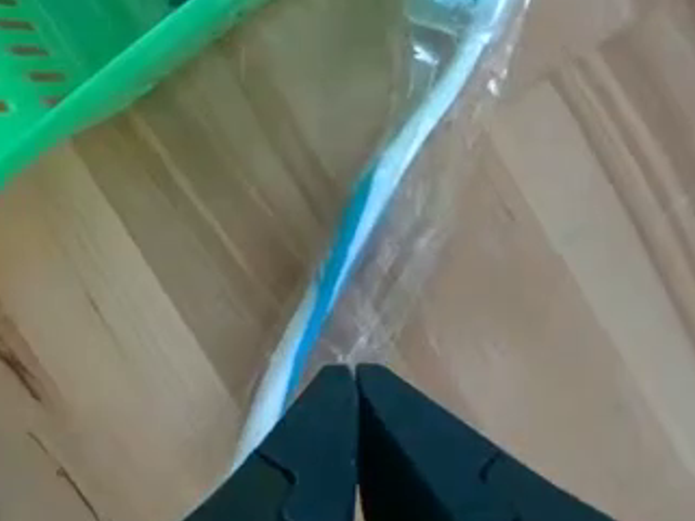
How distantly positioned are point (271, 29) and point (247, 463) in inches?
4.71

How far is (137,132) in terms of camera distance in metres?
0.173

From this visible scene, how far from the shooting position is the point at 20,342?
0.617ft

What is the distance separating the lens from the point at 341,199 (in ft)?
0.554

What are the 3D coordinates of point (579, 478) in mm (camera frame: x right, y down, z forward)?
(56, 53, 174)

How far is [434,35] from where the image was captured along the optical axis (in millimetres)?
158

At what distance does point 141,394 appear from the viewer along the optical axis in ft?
0.610

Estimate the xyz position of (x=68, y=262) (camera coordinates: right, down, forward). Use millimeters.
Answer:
(-75, 1, 182)

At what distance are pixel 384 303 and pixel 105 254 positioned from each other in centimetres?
7.4

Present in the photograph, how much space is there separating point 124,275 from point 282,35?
0.240ft

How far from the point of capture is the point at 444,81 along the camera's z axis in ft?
0.520

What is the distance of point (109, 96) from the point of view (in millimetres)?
117

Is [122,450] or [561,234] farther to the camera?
[122,450]

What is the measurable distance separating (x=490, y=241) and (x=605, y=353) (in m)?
0.038

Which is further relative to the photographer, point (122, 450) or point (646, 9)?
point (122, 450)

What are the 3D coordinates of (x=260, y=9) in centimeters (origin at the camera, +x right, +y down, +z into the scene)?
(-2.1, -5.9, 16.4)

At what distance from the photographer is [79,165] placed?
0.177 m

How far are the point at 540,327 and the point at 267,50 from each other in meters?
0.092

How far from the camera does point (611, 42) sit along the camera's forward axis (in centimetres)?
15.6
